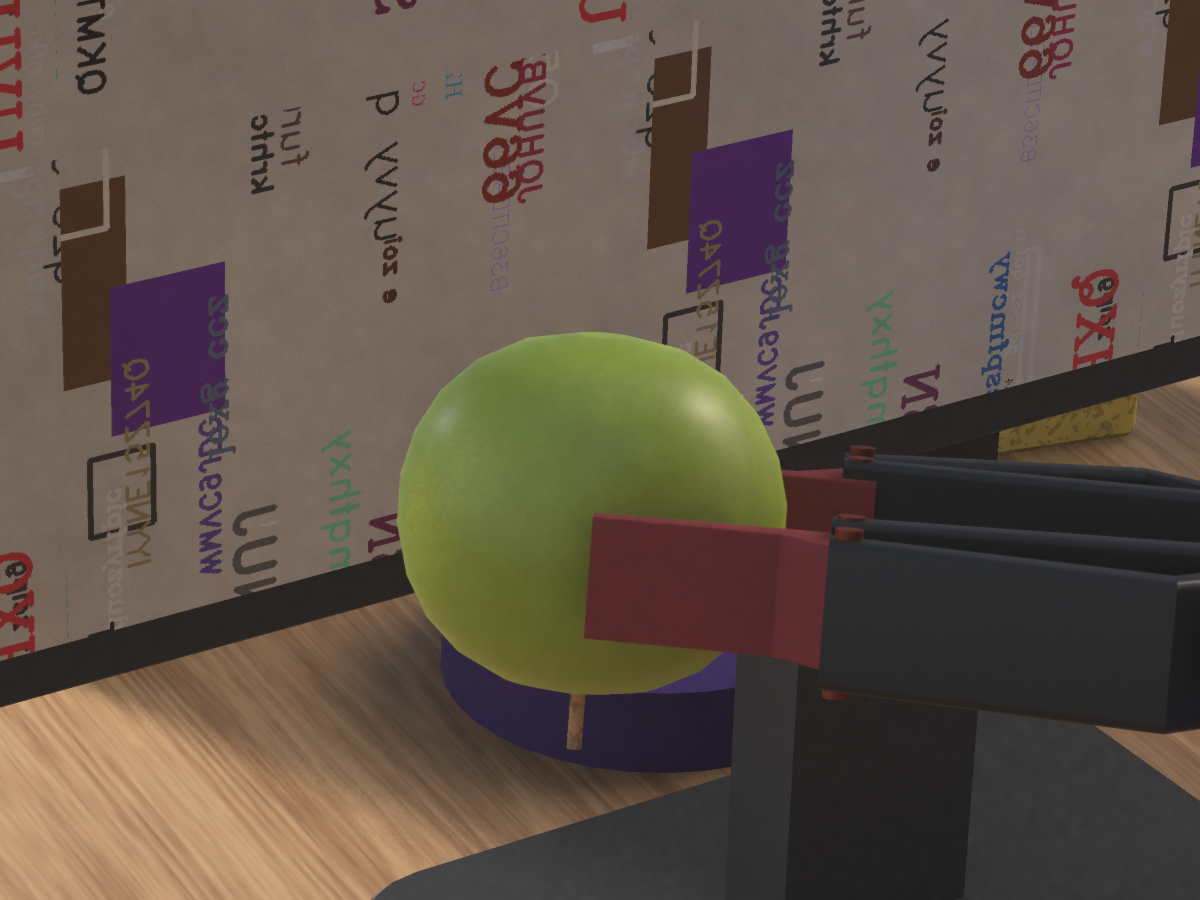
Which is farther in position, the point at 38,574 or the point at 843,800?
the point at 843,800

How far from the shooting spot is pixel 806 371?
110.8 centimetres

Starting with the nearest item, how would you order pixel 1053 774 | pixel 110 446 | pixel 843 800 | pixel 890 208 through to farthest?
pixel 110 446 < pixel 890 208 < pixel 843 800 < pixel 1053 774

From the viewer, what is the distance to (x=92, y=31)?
96.7 centimetres

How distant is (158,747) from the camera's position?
1.294 meters

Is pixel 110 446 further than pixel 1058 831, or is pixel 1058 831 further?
pixel 1058 831

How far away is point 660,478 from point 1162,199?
375mm

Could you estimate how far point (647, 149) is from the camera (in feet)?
3.466

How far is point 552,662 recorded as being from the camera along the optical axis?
80.9 centimetres

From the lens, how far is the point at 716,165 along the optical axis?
42.08 inches

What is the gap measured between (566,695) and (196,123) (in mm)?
331

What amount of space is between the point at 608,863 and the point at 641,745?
6.2cm

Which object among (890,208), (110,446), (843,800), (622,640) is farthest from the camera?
(843,800)

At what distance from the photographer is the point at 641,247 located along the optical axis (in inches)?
41.99

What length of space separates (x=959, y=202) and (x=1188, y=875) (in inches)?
8.41

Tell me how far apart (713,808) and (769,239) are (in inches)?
8.63

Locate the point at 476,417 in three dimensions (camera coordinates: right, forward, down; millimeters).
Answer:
(-20, 808, -5)

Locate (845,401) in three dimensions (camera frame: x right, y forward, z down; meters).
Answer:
(0.056, 1.118, -0.011)

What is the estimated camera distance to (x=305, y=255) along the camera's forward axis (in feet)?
3.338

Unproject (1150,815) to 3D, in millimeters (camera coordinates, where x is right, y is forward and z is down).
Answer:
(141, 1260, 93)

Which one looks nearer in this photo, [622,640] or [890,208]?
[622,640]

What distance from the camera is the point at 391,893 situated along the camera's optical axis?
1.215 meters

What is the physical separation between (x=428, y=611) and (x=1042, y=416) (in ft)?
1.184
